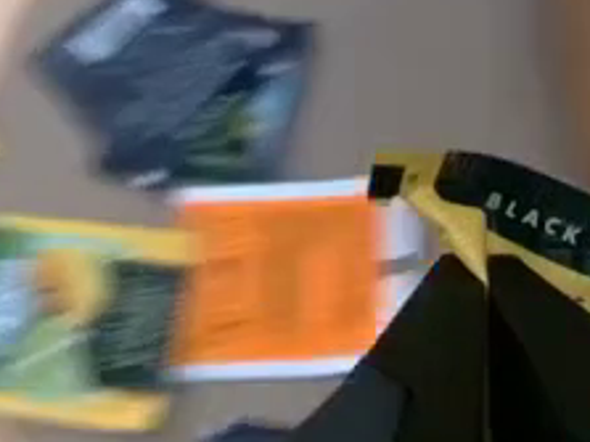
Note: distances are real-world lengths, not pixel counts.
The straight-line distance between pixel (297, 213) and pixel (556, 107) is 10.6 cm.
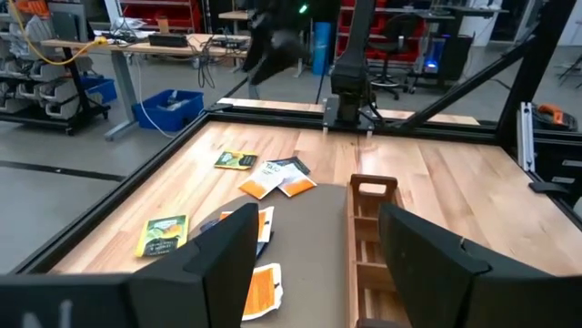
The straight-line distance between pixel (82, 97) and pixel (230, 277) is 322.2 cm.
